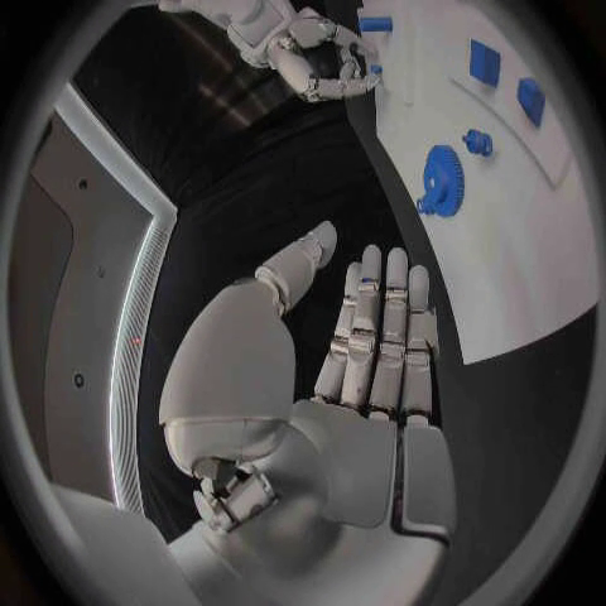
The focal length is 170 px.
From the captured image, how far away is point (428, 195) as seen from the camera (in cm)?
13.4

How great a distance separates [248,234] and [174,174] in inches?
41.62

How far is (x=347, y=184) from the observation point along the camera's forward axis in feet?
2.426

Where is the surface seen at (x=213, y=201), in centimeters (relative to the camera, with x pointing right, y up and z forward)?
(-69.4, 61.7, 109.7)

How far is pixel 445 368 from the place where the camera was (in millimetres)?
199

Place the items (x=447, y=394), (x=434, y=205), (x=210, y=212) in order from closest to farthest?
(x=434, y=205) → (x=447, y=394) → (x=210, y=212)

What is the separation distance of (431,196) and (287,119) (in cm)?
144.0

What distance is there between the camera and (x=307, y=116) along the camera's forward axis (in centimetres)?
101.4

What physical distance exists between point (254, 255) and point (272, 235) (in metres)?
0.114

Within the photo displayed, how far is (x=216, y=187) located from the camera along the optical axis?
115.9 centimetres

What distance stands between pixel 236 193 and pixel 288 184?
40.6 cm

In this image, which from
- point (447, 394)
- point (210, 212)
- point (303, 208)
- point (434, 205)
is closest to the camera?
point (434, 205)

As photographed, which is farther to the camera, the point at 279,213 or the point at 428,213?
the point at 279,213

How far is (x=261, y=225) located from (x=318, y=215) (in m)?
0.299

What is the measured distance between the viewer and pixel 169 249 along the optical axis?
1.137m

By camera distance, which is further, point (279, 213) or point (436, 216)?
point (279, 213)

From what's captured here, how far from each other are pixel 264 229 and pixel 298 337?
1.584ft

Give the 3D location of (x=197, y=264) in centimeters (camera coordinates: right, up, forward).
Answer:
(-66.4, 19.0, 91.7)

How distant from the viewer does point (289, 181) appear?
2.867 ft

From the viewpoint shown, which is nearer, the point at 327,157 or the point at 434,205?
the point at 434,205

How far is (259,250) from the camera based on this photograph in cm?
78.1

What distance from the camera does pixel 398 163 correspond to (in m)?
0.214

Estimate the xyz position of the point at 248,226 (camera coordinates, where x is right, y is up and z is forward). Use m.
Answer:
(-0.313, 0.332, 0.862)
